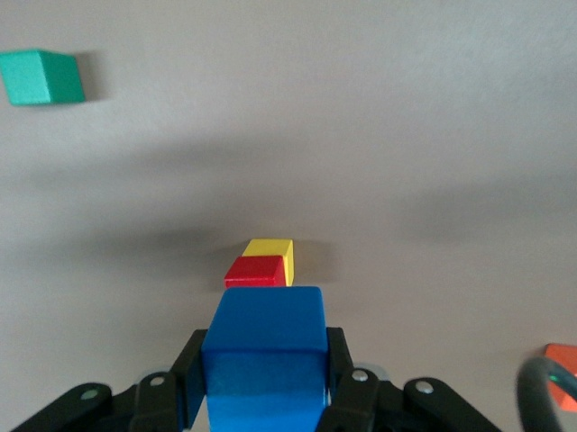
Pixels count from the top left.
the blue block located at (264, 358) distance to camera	131 millimeters
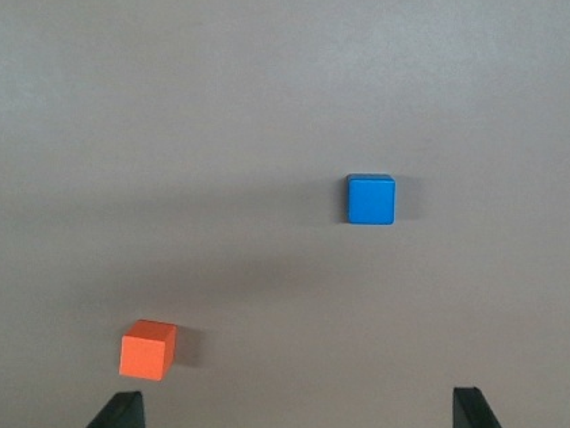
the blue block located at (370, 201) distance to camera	560 millimeters
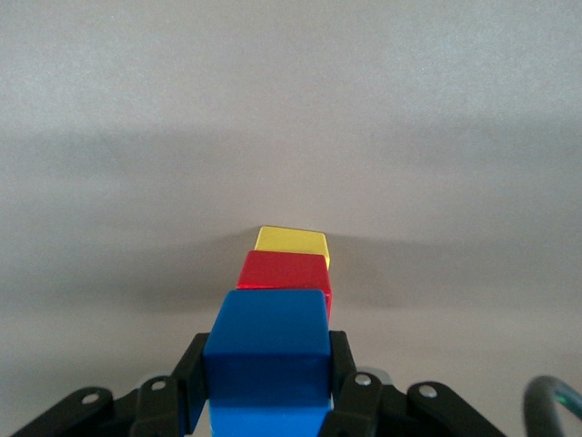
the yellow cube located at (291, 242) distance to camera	244 millimeters
